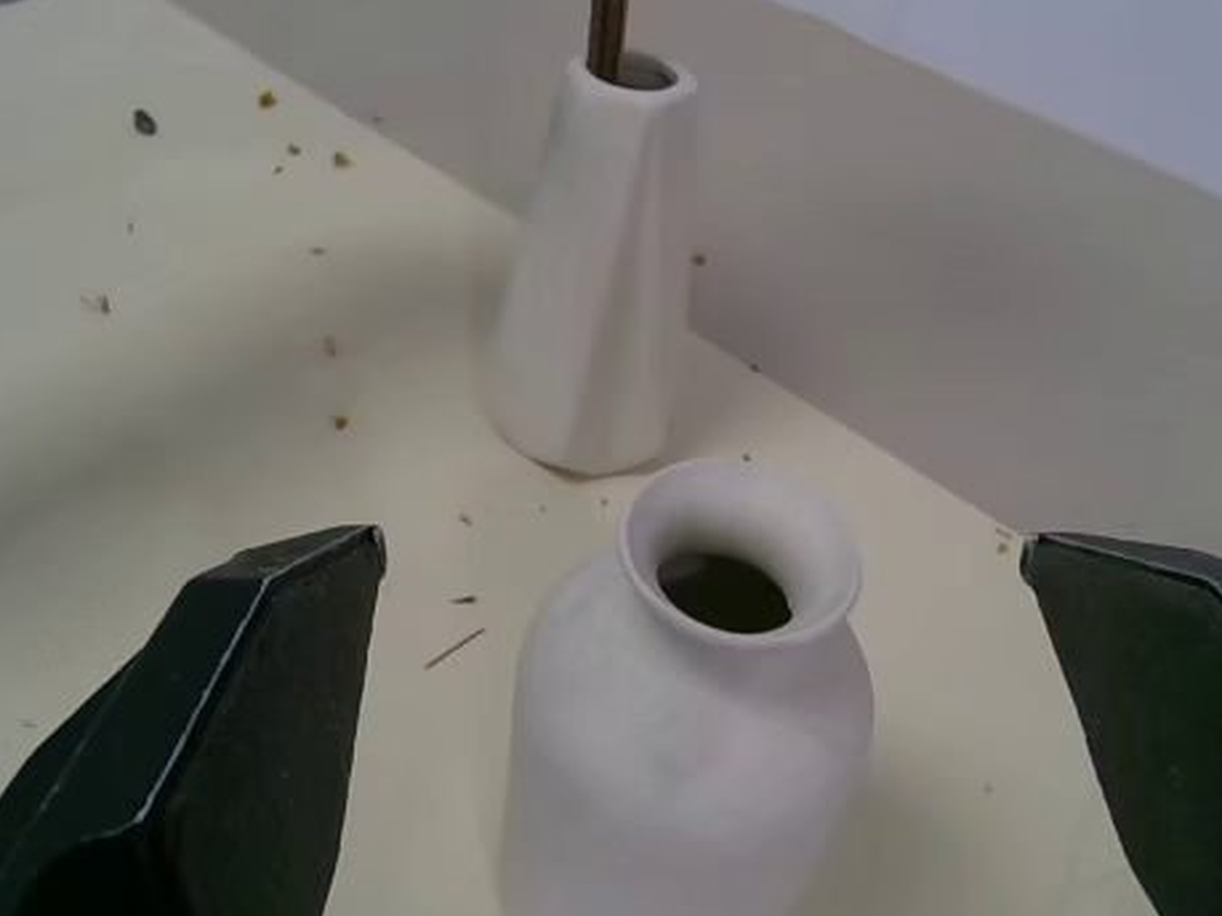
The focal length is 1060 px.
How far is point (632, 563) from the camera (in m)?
0.194
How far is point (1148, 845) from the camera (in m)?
0.082
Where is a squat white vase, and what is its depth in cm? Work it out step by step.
Position in the image: (690, 744)
Edge pixels: (523, 657), (846, 804)
Span in pixels = √((846 - 523)² + (804 - 657)²) = 355 px
Actual span ≈ 7.1 cm
Depth = focal length · actual span / span in pixels = 1060 · 7.1 / 355 = 21.2 cm
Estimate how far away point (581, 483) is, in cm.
39.8
